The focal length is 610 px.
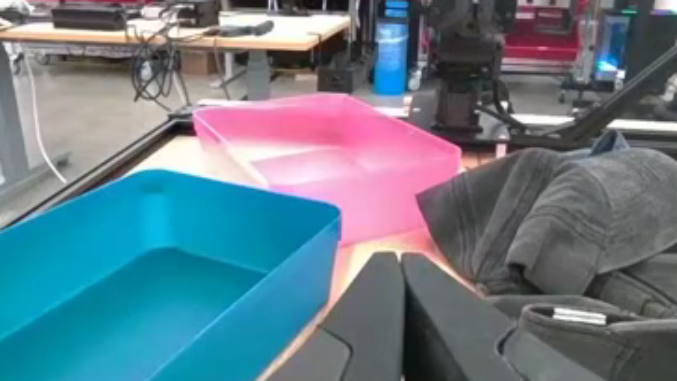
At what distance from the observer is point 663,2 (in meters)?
3.87

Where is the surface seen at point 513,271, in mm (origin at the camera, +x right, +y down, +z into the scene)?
(122, 56, 420)

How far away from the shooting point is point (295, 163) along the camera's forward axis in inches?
27.70

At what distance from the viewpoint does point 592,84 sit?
13.804 feet

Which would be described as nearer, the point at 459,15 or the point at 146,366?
the point at 146,366

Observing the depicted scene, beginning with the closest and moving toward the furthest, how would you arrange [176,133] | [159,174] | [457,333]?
[457,333], [159,174], [176,133]

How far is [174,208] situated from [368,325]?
450 millimetres

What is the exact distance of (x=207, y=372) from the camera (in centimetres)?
30.2

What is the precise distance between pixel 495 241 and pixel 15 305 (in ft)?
1.10

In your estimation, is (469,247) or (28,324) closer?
(28,324)

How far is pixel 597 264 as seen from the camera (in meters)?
0.41

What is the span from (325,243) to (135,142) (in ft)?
1.33

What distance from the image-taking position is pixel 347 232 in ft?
1.69

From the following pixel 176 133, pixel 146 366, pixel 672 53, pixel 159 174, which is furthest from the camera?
pixel 176 133

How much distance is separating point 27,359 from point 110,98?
4.15 meters

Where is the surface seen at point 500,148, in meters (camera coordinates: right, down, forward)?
(0.196, -0.051, 0.728)

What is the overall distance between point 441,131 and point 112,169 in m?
0.38

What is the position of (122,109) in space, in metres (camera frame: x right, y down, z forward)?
(-1.424, -0.536, 3.973)

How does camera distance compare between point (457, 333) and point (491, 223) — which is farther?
point (491, 223)

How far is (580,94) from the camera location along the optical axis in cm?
422.5

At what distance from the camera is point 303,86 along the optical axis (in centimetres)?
363.5

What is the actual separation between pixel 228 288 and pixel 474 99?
41.8cm

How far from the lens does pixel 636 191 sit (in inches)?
17.00
